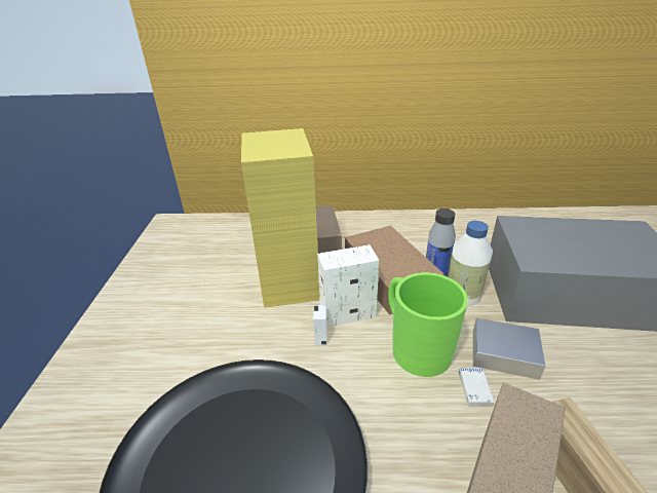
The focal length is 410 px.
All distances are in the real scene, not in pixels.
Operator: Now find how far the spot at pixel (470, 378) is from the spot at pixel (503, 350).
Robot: 5.9 cm.
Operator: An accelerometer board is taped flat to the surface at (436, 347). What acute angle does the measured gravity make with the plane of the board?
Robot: 1°.
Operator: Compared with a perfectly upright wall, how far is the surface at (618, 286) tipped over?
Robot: 0°.
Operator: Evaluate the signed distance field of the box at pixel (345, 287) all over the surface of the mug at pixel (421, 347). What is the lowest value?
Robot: 1.7 cm.
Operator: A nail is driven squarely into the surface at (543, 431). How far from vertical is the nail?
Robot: 0°.
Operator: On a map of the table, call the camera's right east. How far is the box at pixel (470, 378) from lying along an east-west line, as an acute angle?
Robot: 88°.
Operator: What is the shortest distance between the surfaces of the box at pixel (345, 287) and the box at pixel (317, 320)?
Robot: 0.6 cm.
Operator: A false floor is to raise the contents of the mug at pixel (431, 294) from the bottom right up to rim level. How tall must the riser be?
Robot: 10.1 cm.
